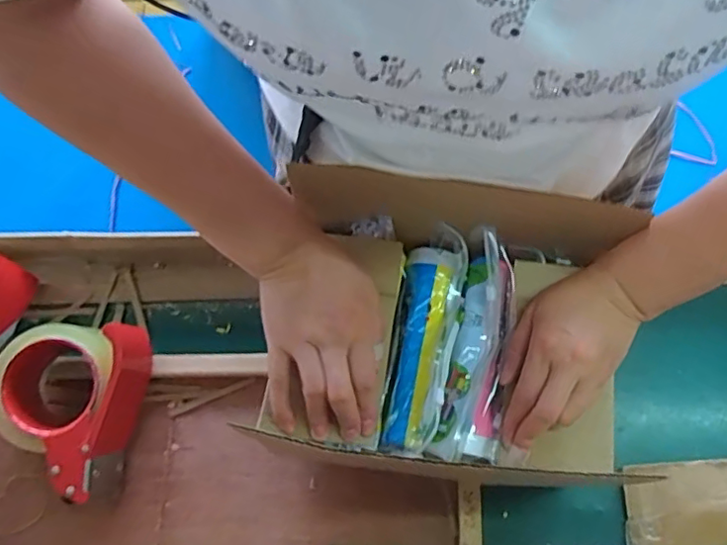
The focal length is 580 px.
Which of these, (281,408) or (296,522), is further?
(296,522)

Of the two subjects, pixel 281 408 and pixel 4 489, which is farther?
pixel 4 489

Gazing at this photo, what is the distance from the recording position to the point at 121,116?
0.350m

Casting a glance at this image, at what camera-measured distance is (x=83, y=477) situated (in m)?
0.492

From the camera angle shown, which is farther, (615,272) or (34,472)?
(34,472)

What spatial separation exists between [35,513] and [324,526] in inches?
9.85

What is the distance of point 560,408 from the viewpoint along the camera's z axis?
1.250 ft

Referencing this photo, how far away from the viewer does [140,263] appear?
2.004 ft

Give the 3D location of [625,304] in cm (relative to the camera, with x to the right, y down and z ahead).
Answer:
(19.2, 2.3, 39.7)

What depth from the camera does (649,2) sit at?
18.7 centimetres

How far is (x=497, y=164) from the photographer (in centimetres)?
36.7

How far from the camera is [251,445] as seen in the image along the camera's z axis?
547 mm

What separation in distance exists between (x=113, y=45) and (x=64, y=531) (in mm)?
413

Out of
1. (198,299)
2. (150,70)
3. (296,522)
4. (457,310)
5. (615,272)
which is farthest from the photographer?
(198,299)

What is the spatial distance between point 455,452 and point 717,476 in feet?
0.895

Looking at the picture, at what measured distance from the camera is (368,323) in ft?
1.362

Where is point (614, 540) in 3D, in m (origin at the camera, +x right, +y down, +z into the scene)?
(0.225, 0.240, 0.483)

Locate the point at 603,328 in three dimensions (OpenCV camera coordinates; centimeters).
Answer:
(17.2, 4.0, 38.9)

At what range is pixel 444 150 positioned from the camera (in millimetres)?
362

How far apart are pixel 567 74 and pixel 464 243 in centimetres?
24.0

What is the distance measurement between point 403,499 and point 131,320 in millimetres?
316

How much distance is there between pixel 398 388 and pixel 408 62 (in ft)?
0.879

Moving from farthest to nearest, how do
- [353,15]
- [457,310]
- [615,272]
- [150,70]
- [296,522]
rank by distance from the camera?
1. [296,522]
2. [457,310]
3. [615,272]
4. [150,70]
5. [353,15]
